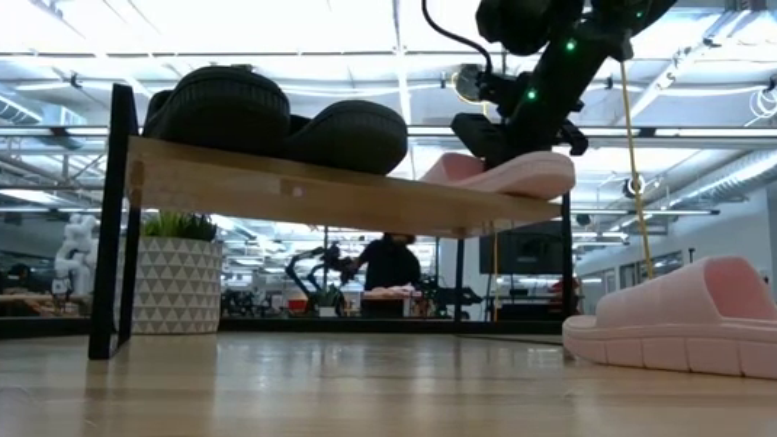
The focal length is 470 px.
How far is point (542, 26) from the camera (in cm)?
46.4
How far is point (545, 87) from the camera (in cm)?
47.3
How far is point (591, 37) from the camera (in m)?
0.436
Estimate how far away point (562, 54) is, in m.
0.451
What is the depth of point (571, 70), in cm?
45.5
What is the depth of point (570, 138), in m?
0.552
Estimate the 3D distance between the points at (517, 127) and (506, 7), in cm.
11.5
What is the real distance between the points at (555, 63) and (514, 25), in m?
0.057
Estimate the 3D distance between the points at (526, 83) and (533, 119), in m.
0.039
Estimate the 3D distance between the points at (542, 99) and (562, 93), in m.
0.020
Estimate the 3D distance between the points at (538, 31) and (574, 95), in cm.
7.2
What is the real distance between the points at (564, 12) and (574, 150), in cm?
14.5
